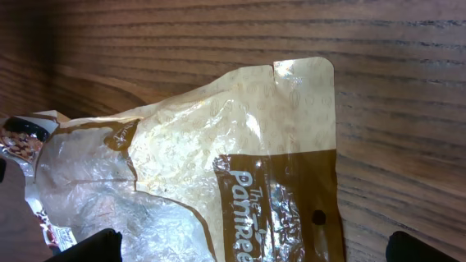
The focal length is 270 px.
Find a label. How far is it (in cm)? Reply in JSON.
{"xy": [281, 222], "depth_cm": 13.6}
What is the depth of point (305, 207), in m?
0.134
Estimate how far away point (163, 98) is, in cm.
16.5
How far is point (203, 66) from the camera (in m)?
0.150
